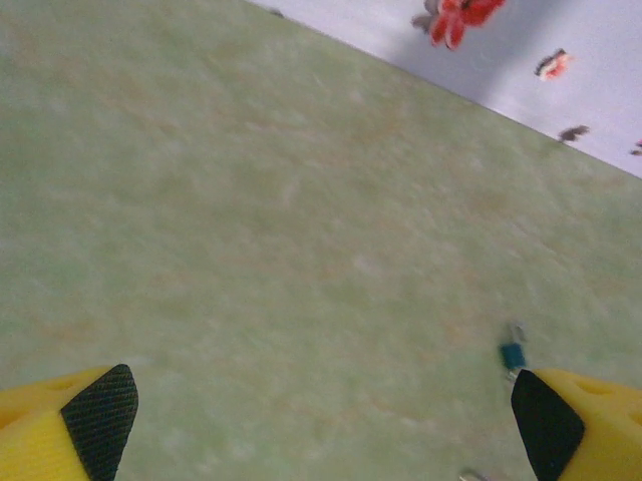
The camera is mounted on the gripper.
In the depth comparison of the small teal-headed key seen at column 514, row 355 and pixel column 309, row 449, the closer one is pixel column 309, row 449.
Of the pair pixel column 588, row 97 and pixel column 512, row 20, the one farther out is pixel column 588, row 97.
As for pixel column 605, row 376 and pixel column 5, row 371, the farther away is pixel column 605, row 376.
Pixel column 593, row 19 has a depth from the camera of 18 inches.
The distance between the lens and pixel column 326, row 374 is 13 inches.
The distance from the small teal-headed key seen at column 514, row 355 to pixel column 326, row 374 is 8 inches.
The direct distance between pixel column 605, row 376 and pixel column 588, row 97 works out to 15 inches.
